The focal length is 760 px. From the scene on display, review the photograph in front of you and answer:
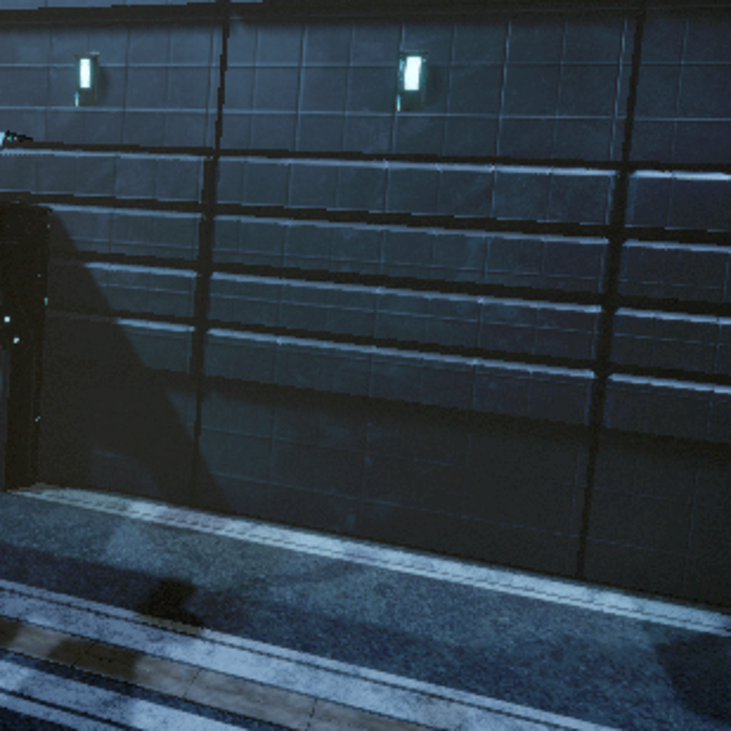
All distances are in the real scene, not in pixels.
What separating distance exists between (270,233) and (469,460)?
4597mm

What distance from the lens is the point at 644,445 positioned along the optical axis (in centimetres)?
1185

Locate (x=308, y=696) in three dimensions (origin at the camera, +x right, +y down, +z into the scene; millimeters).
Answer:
(-675, 3375, 8199)

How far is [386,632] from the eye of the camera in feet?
32.0

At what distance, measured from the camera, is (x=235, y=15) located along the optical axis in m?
11.6

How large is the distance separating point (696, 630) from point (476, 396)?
3.94m

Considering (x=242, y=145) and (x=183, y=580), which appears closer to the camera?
(x=183, y=580)

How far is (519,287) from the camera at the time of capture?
11533mm

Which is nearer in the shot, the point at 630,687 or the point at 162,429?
the point at 630,687

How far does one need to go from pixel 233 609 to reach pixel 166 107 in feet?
25.7

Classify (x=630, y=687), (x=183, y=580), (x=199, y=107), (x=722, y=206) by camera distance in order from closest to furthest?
(x=630, y=687)
(x=183, y=580)
(x=722, y=206)
(x=199, y=107)

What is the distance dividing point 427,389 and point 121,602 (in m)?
5.33

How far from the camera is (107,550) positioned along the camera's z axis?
35.2 ft

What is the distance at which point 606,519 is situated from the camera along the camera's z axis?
12064 mm

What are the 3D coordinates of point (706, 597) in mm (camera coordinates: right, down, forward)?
(4497, 3117, 12056)

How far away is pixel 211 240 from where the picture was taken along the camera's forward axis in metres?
12.0

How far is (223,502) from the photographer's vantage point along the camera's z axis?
41.8 ft

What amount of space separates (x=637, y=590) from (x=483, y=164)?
6.55 meters

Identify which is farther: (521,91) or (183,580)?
(521,91)

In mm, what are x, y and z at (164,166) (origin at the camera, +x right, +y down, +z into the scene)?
(-3334, -3284, 11845)

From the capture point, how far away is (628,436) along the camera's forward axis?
38.9 feet

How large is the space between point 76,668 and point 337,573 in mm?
4241

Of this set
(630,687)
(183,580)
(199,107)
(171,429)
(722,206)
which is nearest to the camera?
(630,687)
